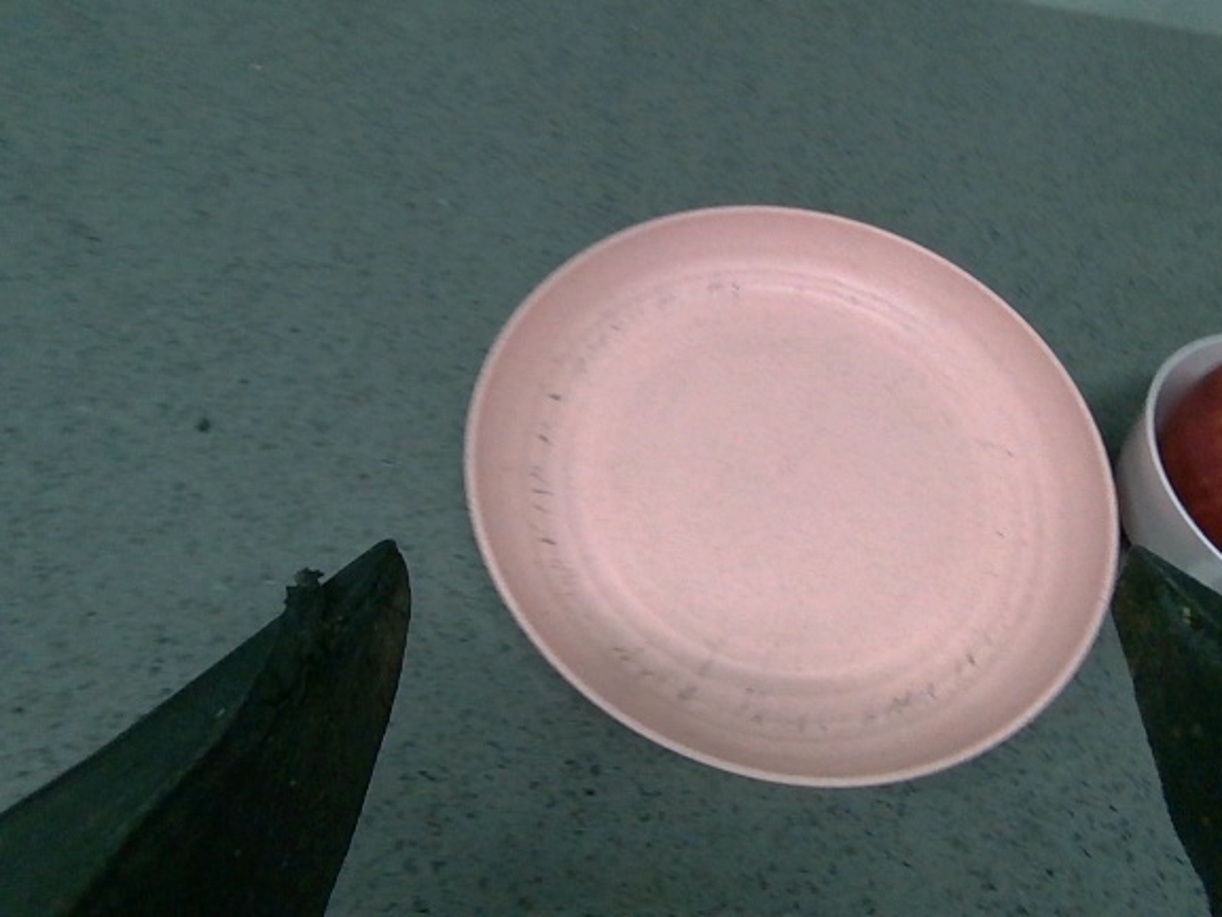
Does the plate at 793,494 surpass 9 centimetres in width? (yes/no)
Yes
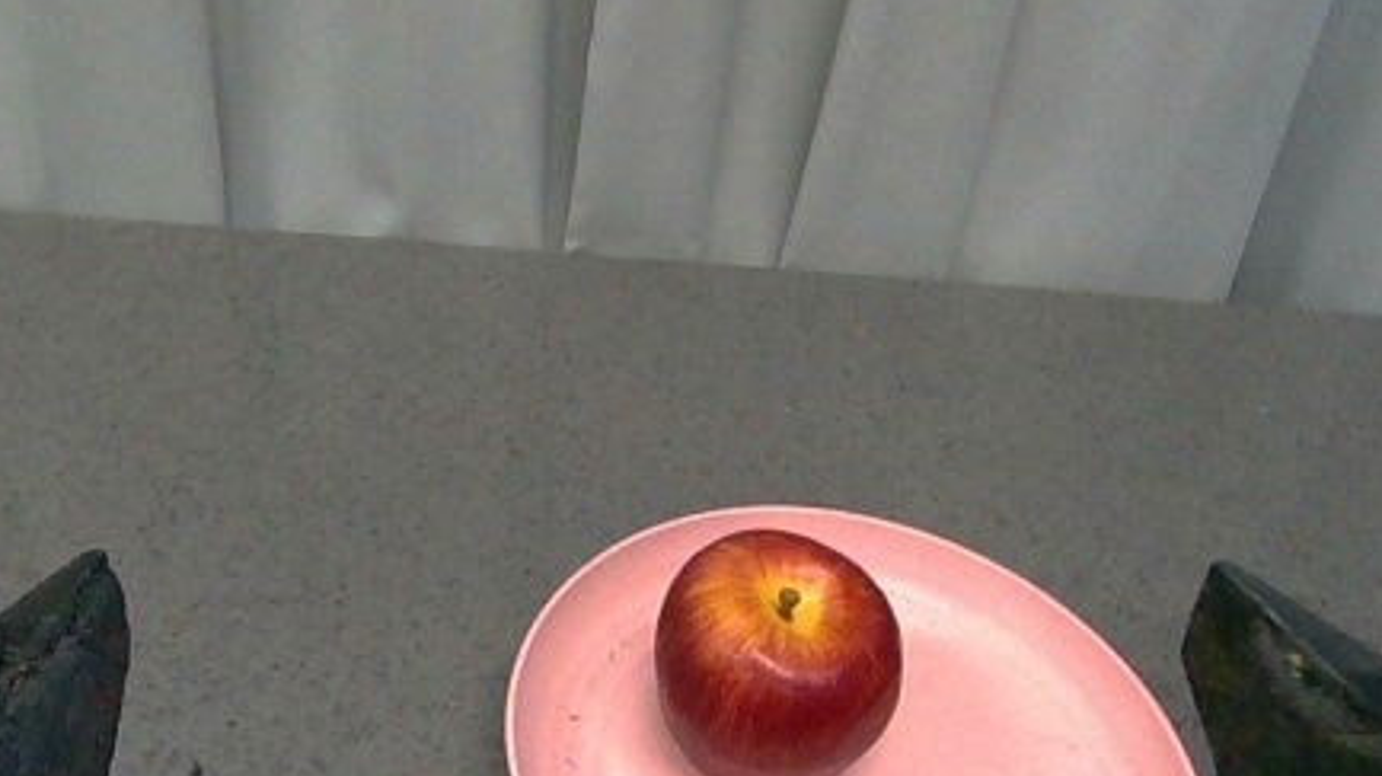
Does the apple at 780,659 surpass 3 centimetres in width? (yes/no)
Yes
